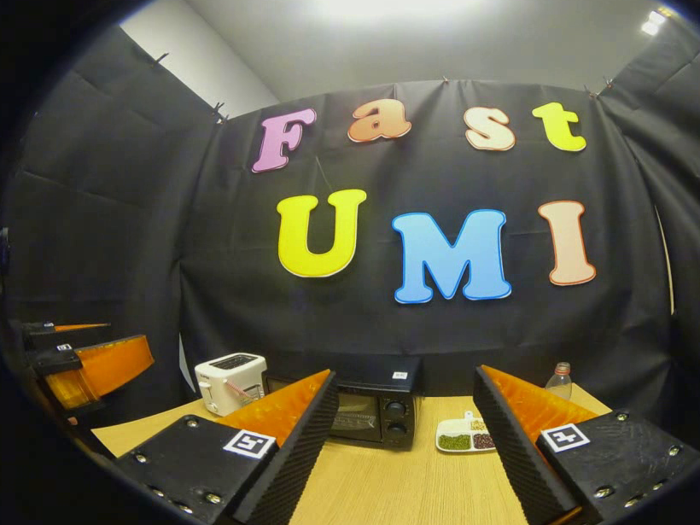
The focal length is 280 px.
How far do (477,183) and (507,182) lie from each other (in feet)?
0.27

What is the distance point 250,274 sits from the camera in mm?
795

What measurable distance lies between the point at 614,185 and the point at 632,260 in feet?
0.86

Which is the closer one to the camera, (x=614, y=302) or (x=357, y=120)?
(x=614, y=302)

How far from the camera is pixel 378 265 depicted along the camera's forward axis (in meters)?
0.68

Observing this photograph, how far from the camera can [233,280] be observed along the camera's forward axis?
0.81 m

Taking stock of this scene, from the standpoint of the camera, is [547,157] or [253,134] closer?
[547,157]

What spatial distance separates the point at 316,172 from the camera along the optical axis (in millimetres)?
767

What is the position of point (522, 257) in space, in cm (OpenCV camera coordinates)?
(41.9, -1.4, 57.2)

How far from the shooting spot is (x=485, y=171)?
61.7 centimetres

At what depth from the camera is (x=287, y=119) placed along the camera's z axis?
2.751 feet

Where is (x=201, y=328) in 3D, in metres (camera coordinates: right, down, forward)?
(-0.537, 0.257, 0.842)

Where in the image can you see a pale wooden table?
(398, 492)

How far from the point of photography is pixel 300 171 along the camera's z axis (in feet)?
2.58

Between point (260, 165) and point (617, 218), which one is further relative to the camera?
point (260, 165)

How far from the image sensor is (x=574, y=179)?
537 mm

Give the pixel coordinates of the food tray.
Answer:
(466,437)

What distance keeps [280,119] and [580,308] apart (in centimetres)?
116.8

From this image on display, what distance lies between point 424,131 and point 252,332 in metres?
0.84
